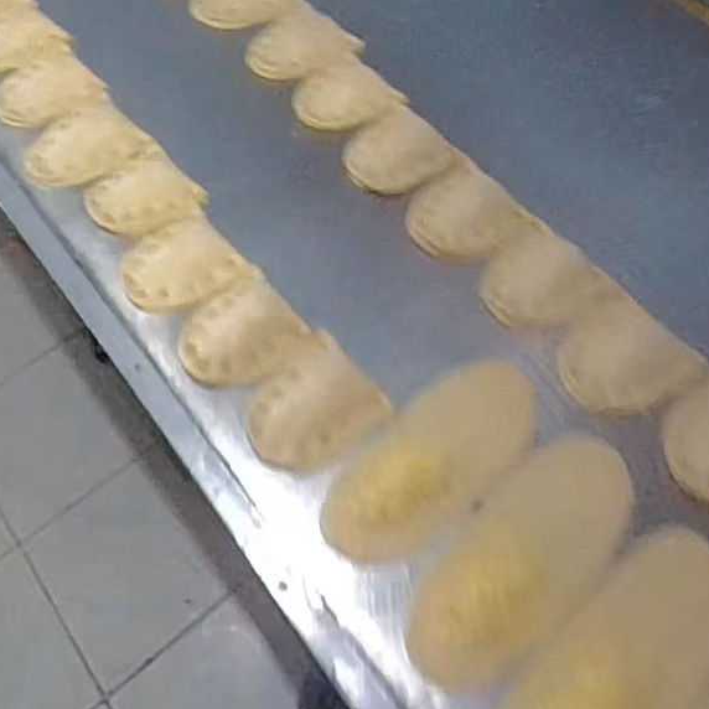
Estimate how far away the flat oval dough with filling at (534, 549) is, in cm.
52.0
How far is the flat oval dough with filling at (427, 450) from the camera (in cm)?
56.0
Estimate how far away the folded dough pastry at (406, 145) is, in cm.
72.8
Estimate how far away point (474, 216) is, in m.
0.688
